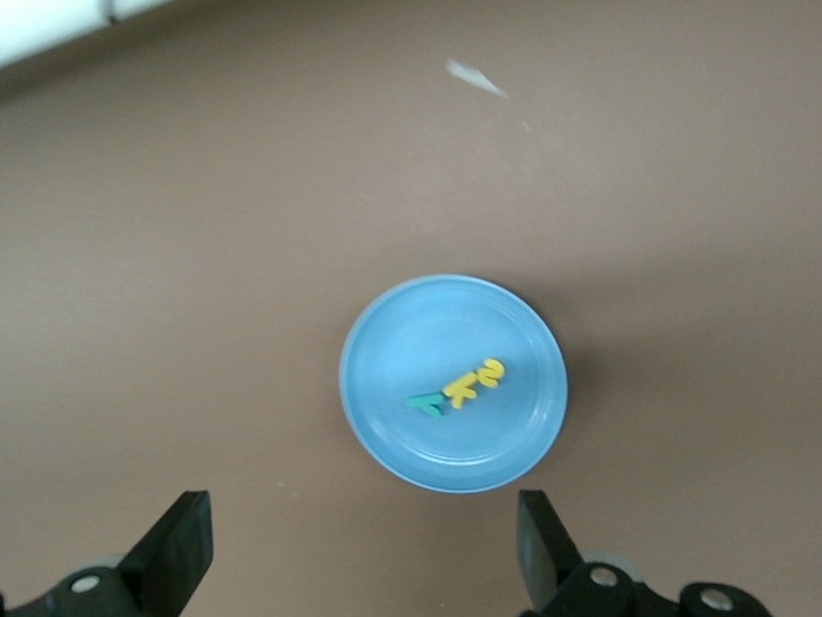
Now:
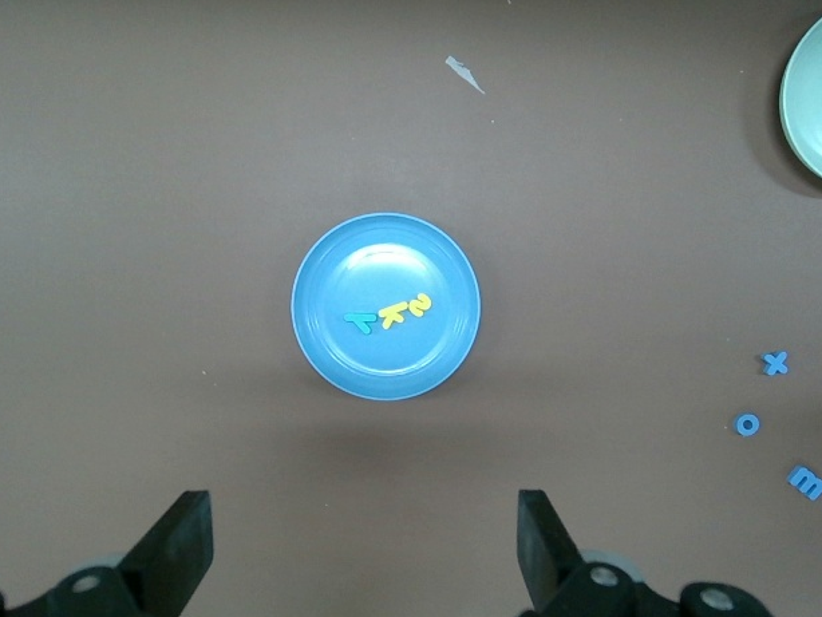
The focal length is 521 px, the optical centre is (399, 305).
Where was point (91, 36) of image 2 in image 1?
[85, 170]
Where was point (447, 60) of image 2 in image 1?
[451, 69]
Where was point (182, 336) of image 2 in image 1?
[248, 452]
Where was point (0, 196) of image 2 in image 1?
[55, 348]
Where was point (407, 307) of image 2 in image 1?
[476, 378]
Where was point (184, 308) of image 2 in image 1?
[241, 423]
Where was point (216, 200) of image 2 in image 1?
[241, 304]
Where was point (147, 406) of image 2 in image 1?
[234, 527]
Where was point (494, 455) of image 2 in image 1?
[628, 532]
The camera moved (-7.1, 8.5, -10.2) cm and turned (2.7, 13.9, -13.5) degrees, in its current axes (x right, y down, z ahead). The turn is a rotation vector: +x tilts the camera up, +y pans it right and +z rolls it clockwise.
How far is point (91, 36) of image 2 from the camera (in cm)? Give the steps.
Match in image 1: (85, 170)
Lens distortion: small
Without the rotation = (85, 170) rotated by (-2.7, -13.9, 13.5) degrees = (-63, 74)
Disparity in x = -63 - 91 = -154 px
Pixels from centre = -63 - 399 = -462 px
Depth = (focal length · move right - pixels from centre · move ahead) / disparity = (521 · (-7.1) - (-462) · (-10.2)) / (-154) = (-3699.1 - 4712.4) / (-154) = -8411.5 / (-154) = 54.6 cm
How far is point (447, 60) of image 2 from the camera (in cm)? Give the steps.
Match in image 1: (451, 69)
Lens distortion: small
Without the rotation = (451, 69) rotated by (-2.7, -13.9, 13.5) degrees = (375, 103)
Disparity in x = 375 - 447 = -72 px
Pixels from centre = 375 - 399 = -24 px
Depth = (focal length · move right - pixels from centre · move ahead) / disparity = (521 · (-7.1) - (-24) · (-10.2)) / (-72) = (-3699.1 - 244.8) / (-72) = -3943.9 / (-72) = 54.8 cm
